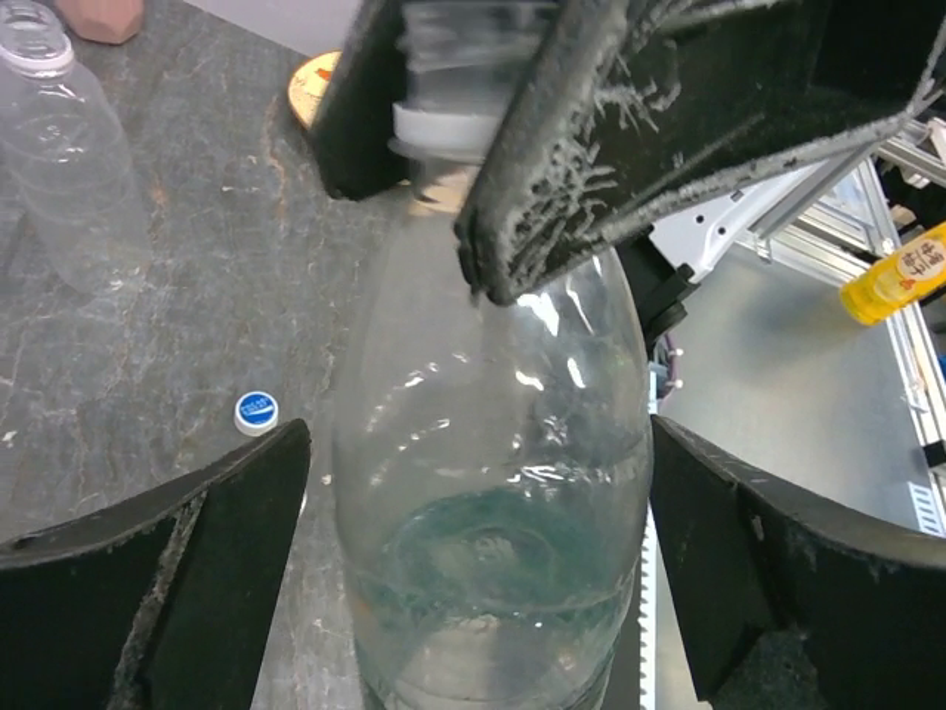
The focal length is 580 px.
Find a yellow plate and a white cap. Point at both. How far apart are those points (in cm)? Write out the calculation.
Yellow plate: at (311, 80), depth ≈ 61.0 cm
White cap: at (257, 407), depth ≈ 42.3 cm
Difference across the image ≈ 33.1 cm
Depth difference = 61.0 - 42.3 = 18.7 cm
Distance = √(difference across the image² + depth difference²) = √(33.1² + 18.7²) = 38.0 cm
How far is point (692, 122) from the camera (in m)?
0.078
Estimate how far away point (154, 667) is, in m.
0.079
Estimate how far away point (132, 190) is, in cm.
38.2
